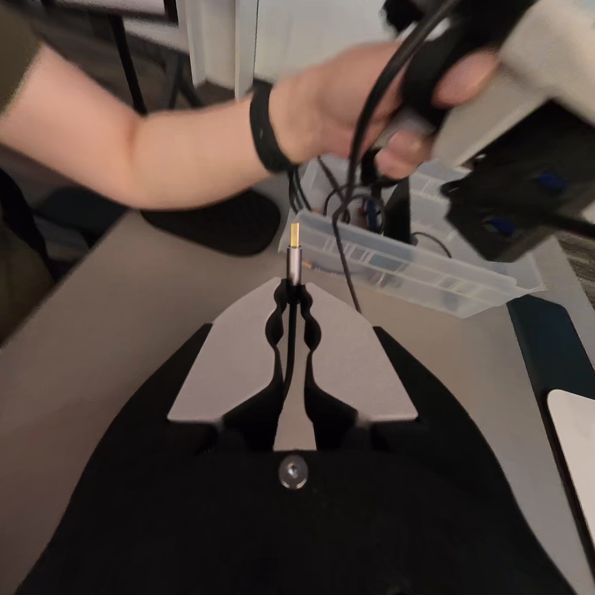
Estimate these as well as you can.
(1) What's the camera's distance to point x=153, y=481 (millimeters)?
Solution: 49 millimeters.
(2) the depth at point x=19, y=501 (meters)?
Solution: 0.181 meters.
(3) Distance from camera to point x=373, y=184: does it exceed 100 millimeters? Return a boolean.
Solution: True
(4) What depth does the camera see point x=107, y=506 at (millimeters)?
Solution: 49 millimeters.
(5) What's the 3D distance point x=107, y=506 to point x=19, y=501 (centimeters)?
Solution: 23.7 centimeters.
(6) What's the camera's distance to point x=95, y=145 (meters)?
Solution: 0.260 meters.
